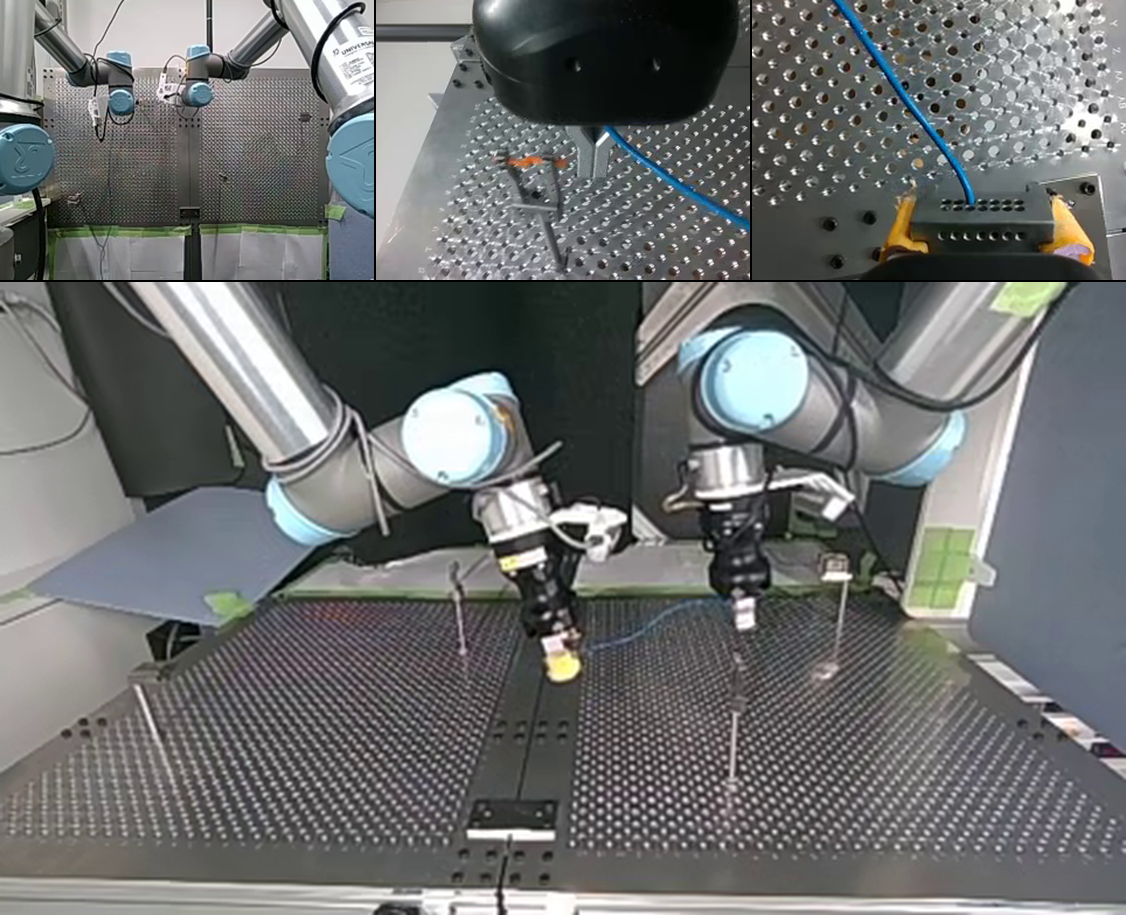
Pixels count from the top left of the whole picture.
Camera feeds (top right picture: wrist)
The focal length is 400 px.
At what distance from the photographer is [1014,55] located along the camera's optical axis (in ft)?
0.979

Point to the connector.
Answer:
(982,217)

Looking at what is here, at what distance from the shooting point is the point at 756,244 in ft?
1.041

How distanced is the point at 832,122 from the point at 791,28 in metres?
0.072

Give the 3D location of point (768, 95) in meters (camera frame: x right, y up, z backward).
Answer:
(-0.125, 0.032, -0.309)

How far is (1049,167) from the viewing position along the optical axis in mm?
304

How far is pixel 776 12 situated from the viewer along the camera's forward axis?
0.304 meters

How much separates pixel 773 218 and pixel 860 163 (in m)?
0.079

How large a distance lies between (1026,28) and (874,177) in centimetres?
16.1

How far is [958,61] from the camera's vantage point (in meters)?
0.301

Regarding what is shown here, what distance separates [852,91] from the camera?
310mm

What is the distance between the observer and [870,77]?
0.304m

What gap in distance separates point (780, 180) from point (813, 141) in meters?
0.039

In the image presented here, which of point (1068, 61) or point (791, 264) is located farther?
point (791, 264)

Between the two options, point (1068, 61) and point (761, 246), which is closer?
point (1068, 61)

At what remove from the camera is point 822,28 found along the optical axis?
306 mm

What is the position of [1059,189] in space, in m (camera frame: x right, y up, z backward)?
(0.093, -0.038, -0.300)
